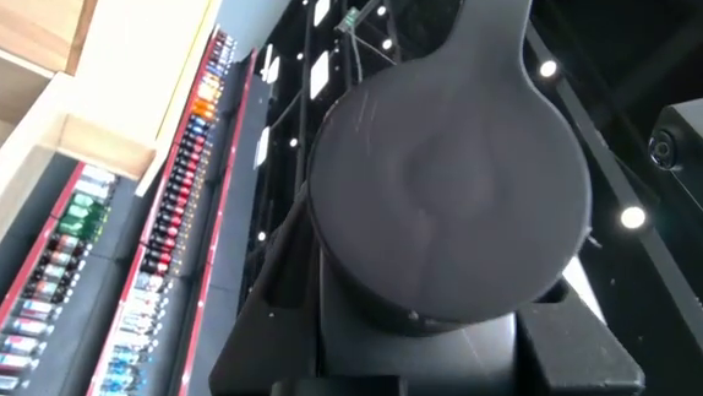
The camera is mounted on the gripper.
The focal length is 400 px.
**Please give distance of the surface at 90,98 from the surface at 66,4.**
19.2 cm

**The surface at 82,86 is less than 170 cm from camera, true? Return a boolean.**
true

**Tell me which of the surface at 157,142 and the surface at 34,88 is more distant from the lens.**
the surface at 157,142

**Depth difference? the surface at 90,98 vs. the surface at 66,4.**
15.0 cm

